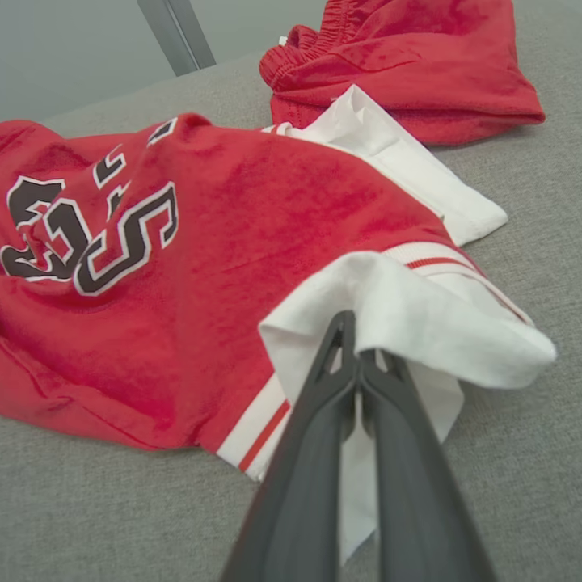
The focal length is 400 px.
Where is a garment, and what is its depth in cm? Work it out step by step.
Location: (425, 51)
Edges: (259, 72), (520, 72)
Span in pixels = 520 - 259 = 261 px
Real span ≈ 14.2 cm
Depth = focal length * real span / span in pixels = 400 * 14.2 / 261 = 21.8 cm
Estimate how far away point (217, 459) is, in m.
0.149
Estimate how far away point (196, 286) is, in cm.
15.5
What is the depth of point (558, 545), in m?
0.117
